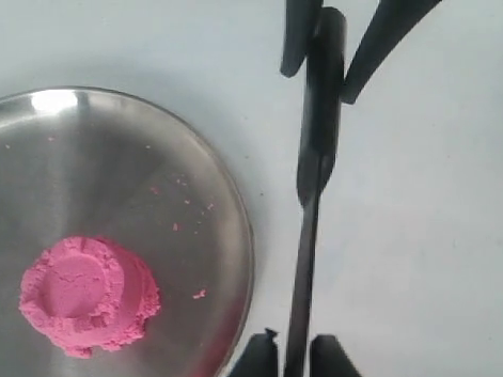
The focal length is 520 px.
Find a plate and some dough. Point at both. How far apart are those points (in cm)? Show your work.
Plate: pixel (11, 159), depth ≈ 38.3 cm
Dough: pixel (85, 293), depth ≈ 32.2 cm
Gap in the image plane ≈ 11.8 cm
Depth gap = 38.3 - 32.2 = 6.1 cm
Straight-line distance = √(gap in the image plane² + depth gap²) = √(11.8² + 6.1²) = 13.3 cm
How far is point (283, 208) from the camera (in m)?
0.376
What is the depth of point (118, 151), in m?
0.386
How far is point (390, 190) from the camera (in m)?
0.381
